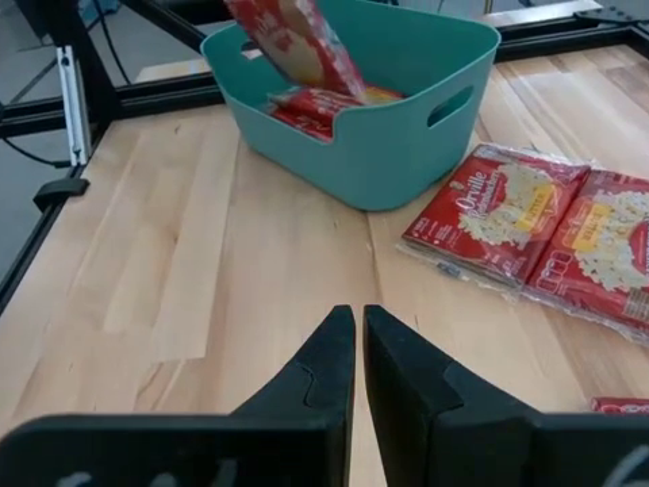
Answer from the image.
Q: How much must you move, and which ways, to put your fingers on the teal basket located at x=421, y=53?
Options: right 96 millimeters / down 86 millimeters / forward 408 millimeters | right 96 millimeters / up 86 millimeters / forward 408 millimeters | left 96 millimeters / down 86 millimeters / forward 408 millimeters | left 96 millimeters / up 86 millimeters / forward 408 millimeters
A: right 96 millimeters / up 86 millimeters / forward 408 millimeters
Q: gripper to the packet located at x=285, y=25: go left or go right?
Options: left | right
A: left
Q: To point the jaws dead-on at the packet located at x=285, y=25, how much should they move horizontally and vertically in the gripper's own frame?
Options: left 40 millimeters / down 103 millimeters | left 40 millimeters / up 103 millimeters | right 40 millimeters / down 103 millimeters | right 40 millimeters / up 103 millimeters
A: left 40 millimeters / up 103 millimeters
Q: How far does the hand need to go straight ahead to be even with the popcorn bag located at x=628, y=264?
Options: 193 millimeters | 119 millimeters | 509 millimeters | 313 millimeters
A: 193 millimeters
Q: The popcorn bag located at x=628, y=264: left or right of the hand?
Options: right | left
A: right
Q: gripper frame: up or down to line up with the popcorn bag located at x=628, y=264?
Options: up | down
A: down
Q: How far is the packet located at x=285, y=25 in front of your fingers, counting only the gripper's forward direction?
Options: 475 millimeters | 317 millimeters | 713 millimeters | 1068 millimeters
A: 317 millimeters
